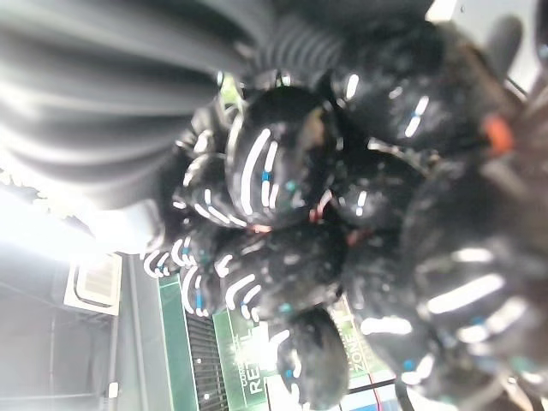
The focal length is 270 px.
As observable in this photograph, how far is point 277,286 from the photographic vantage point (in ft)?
0.215

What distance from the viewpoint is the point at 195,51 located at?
48 mm

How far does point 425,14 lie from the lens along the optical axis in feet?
0.159

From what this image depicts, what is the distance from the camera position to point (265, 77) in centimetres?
6.1

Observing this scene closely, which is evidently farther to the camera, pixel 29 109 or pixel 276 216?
pixel 276 216

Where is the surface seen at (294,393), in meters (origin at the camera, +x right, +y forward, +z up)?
(0.008, 0.062, -0.040)

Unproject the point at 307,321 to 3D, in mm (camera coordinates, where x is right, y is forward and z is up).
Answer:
(12, 71, -27)

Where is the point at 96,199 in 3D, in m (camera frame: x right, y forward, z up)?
(-0.038, 0.062, 0.004)

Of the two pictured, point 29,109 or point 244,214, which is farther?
point 244,214

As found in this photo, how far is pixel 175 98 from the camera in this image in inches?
2.05

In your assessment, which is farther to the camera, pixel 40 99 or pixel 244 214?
pixel 244 214

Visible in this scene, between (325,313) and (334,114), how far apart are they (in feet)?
0.172

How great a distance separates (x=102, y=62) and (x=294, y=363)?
0.073m

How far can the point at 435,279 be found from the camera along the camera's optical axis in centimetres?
3.8

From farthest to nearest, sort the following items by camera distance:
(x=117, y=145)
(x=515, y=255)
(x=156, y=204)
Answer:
(x=156, y=204) > (x=117, y=145) > (x=515, y=255)

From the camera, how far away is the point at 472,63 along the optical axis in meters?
0.040

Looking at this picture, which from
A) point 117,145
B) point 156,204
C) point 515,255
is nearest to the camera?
point 515,255

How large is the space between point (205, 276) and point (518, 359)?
7.0cm

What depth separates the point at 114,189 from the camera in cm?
6.2

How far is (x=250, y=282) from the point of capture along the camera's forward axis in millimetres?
68
